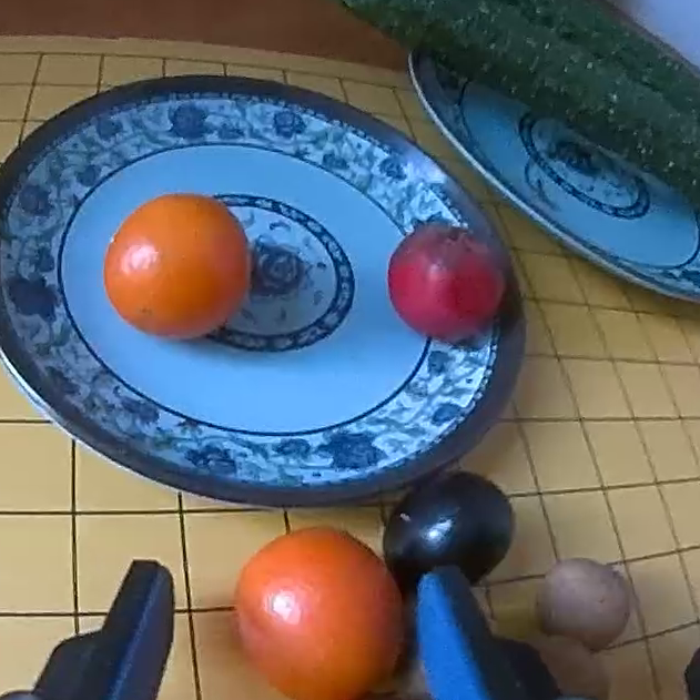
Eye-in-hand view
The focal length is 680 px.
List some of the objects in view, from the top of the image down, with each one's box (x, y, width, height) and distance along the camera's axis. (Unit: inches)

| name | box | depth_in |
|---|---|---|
| orange fruit | [103, 193, 148, 146] | 5.6 |
| red pomegranate | [388, 223, 118, 119] | 6.3 |

